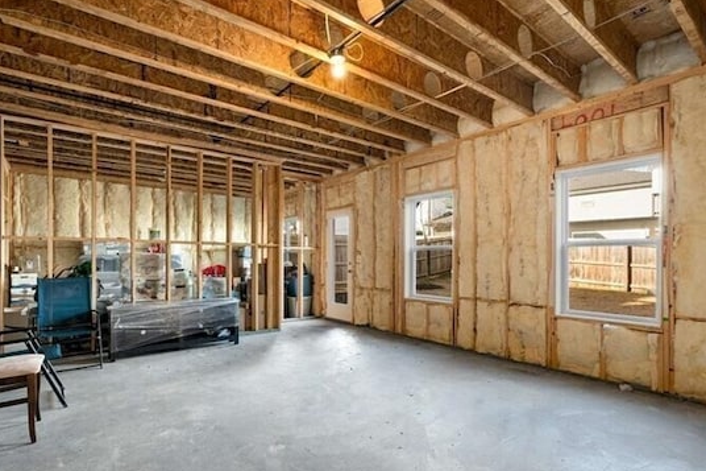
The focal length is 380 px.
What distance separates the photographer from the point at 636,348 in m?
3.31

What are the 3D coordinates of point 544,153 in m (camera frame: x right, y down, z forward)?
(2.07, -0.87, 4.08)

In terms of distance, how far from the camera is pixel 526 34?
3.04 m

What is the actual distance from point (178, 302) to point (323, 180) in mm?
3572

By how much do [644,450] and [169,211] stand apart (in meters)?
5.63

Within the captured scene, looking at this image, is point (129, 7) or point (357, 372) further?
point (357, 372)

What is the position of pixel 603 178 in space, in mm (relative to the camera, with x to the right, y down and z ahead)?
(4073, -911, 6078)

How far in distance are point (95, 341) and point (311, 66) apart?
171 inches

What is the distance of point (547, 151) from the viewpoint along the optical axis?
13.3 ft

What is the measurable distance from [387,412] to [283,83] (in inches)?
126

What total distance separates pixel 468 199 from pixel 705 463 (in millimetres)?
3332

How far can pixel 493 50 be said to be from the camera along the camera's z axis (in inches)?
136

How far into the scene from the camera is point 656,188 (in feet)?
11.8

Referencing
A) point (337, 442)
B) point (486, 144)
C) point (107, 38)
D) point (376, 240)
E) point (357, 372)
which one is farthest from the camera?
point (376, 240)

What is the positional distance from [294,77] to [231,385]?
2.81 meters

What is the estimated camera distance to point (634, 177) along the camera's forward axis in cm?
574

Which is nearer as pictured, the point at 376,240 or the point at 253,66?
the point at 253,66

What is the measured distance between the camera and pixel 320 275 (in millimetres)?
7560

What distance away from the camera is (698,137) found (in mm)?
3057

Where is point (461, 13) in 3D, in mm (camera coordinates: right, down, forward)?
(702, -1415, 2498)

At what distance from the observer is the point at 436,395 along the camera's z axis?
3198mm

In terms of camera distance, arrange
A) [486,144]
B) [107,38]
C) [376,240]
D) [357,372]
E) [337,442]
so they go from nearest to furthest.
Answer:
[337,442] < [107,38] < [357,372] < [486,144] < [376,240]

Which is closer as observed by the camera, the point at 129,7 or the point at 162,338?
the point at 129,7
